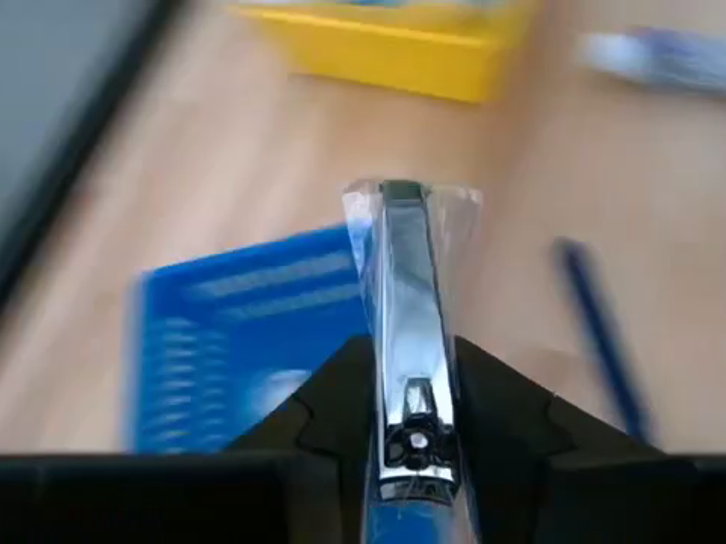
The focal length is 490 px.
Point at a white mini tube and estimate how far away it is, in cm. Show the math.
Location: (670, 59)
Edge pixels: (704, 90), (710, 38)
Span in pixels = sqrt((710 - 704)^2 + (90 - 38)^2) = 52 px
Actual span: about 2.4 cm
Depth = focal length * actual span / span in pixels = 490 * 2.4 / 52 = 22.6 cm
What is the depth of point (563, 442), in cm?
6.1
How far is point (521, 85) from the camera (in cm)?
27.0
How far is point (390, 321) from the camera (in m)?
0.094
